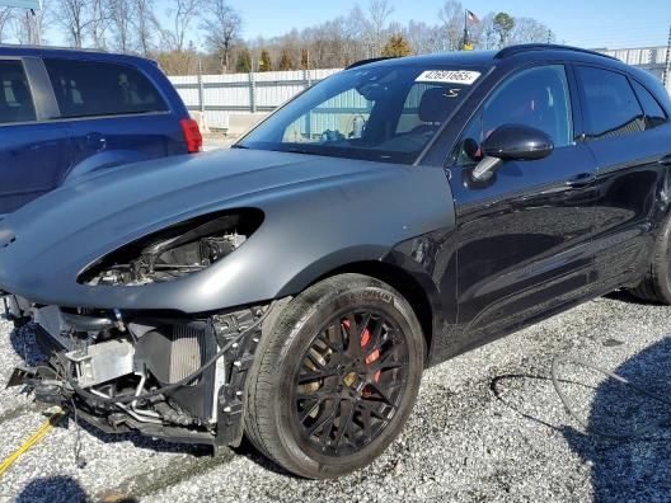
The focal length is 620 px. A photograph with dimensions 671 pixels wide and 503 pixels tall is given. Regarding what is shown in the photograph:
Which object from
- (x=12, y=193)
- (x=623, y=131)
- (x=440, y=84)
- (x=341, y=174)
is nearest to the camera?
(x=341, y=174)

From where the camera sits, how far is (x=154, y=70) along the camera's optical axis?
5.86 meters

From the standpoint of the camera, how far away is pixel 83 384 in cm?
223

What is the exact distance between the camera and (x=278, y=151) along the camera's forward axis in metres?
3.25

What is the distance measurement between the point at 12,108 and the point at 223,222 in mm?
3682

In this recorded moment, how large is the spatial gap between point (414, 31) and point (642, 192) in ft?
154

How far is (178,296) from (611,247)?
261cm

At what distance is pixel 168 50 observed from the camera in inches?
1795

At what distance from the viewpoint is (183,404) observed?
2.22m

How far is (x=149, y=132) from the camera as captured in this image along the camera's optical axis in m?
5.52

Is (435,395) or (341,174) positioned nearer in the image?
(341,174)

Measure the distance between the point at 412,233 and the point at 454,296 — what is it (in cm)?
40

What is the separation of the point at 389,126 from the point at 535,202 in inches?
31.9

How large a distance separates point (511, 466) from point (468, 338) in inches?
24.1

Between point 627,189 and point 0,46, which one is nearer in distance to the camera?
point 627,189

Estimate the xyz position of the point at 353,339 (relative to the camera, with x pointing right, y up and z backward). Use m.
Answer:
(0.07, -0.34, -2.42)

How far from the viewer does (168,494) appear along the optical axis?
242cm

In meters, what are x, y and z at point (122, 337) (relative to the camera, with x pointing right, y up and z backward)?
(-0.77, -0.31, -2.28)

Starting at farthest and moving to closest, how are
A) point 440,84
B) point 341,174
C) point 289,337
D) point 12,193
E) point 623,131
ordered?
point 12,193
point 623,131
point 440,84
point 341,174
point 289,337

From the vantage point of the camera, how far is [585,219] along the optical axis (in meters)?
3.32

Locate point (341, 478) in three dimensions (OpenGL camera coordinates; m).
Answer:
(0.02, -0.91, -2.51)

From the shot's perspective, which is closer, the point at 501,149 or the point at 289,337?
the point at 289,337

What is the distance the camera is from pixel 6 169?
493cm
